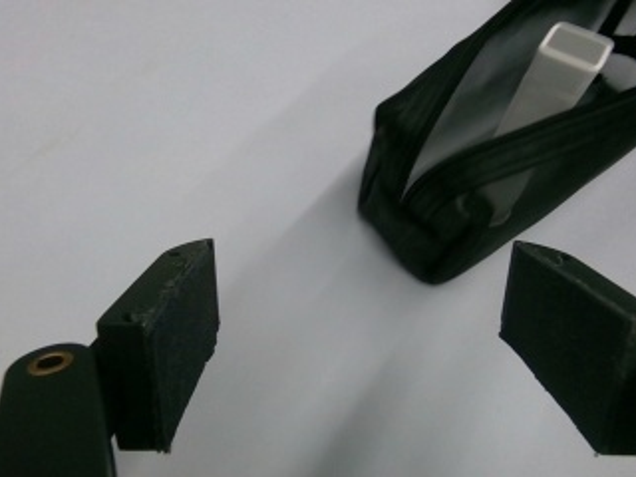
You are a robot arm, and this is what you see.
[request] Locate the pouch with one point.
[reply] column 539, row 140
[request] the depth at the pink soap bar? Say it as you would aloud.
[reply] Not visible
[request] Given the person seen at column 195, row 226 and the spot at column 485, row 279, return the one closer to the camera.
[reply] No person in view
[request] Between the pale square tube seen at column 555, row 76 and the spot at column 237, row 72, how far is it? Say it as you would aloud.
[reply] Seven inches
